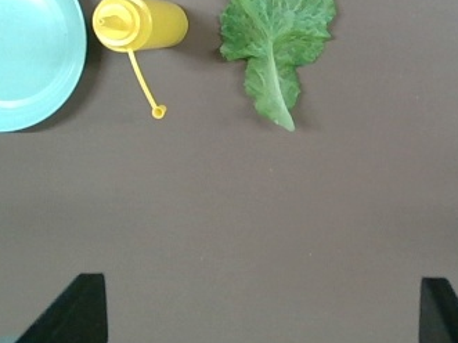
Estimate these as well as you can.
After a horizontal flip of this photo, the yellow mustard bottle at x=141, y=24 would be on which side of the gripper: left or right?
Right

Seen through the back of a slide of this image, which side holds the yellow mustard bottle at x=141, y=24, right or left?
Right

